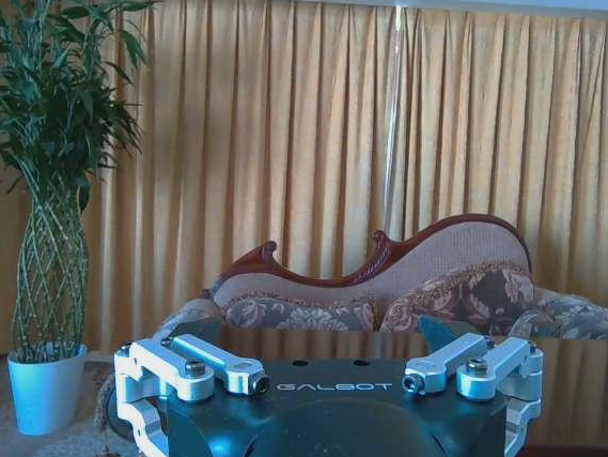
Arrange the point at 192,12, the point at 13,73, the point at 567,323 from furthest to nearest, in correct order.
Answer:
the point at 192,12, the point at 13,73, the point at 567,323

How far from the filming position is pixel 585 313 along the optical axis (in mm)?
1552

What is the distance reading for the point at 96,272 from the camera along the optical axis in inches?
102.76

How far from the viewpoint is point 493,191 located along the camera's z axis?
2.783 m

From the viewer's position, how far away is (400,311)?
1.903 metres

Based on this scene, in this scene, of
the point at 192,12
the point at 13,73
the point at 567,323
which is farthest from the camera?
the point at 192,12

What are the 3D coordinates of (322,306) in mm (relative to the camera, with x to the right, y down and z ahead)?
(84, 362, 1965)

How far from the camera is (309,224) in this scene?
8.794 feet

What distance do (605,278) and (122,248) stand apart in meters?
3.163

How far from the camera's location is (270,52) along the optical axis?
262.3cm

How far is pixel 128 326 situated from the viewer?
268.4 centimetres

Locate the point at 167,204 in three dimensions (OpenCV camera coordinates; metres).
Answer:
(-0.867, -0.150, 2.658)

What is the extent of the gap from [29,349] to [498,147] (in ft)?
9.516

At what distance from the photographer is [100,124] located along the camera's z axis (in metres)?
1.907

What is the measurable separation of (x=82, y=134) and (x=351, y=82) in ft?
5.202

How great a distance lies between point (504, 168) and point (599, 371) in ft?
7.198

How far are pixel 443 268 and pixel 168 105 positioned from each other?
189.3 centimetres

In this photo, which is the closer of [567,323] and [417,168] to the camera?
[567,323]

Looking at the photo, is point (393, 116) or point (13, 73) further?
point (393, 116)

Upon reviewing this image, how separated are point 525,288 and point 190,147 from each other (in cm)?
202.4

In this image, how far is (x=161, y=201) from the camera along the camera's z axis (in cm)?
265.3

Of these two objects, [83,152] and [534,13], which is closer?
[83,152]

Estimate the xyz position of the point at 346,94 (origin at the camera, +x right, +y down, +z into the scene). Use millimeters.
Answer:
(270, -846, 2657)
